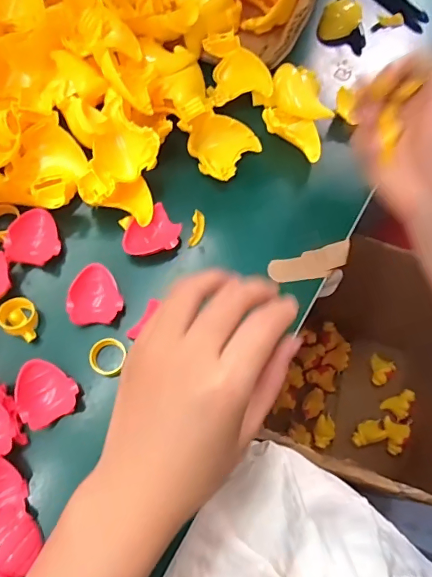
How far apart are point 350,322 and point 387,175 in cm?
78.4

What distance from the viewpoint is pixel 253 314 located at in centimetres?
20.6

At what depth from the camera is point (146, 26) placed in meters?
0.37

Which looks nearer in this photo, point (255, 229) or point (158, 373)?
point (158, 373)

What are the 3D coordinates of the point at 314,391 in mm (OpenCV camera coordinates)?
(231, 241, 1003)

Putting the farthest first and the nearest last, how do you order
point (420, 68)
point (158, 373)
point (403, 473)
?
point (403, 473) > point (420, 68) > point (158, 373)

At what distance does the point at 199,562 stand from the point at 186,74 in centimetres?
42.0

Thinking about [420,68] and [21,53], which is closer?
[420,68]

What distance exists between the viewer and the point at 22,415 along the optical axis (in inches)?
11.44

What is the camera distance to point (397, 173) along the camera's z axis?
0.30 m

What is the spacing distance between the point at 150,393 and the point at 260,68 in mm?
301

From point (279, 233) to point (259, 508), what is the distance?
10.27 inches

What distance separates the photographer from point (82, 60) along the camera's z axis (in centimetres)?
34.0

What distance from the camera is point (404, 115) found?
0.31 metres

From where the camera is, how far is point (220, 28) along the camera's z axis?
384 mm

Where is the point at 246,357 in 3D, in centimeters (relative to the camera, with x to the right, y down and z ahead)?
(1.4, 3.1, 19.2)

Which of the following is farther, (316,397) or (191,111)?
(316,397)

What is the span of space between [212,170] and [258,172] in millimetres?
42

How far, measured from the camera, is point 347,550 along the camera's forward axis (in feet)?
1.22

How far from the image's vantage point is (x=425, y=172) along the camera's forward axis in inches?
11.05

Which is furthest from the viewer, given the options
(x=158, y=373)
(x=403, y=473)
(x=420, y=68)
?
(x=403, y=473)

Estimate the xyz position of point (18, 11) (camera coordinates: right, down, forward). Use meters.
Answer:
(-0.163, -0.228, 0.359)

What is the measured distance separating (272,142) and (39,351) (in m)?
0.26
